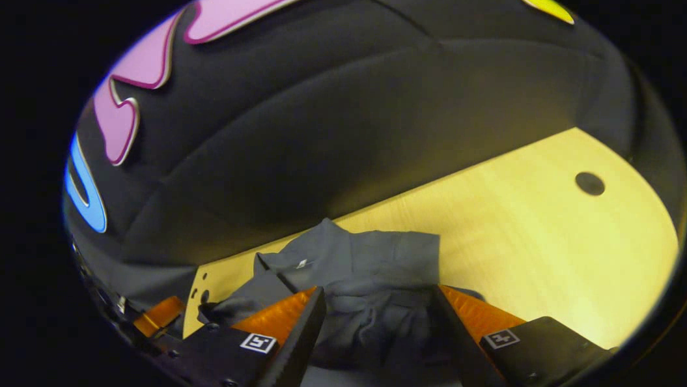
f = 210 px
Work out how far the garment at pixel (364, 281) is from the camera's viewpoint. No need to be exact.
0.22 m
Work out how far the table at pixel (539, 249) is from the camera's viewpoint. No need to be exact.
0.14 m
Work out how far pixel (504, 137) is from the camera's viewpoint. No need to be exact.
0.23 m
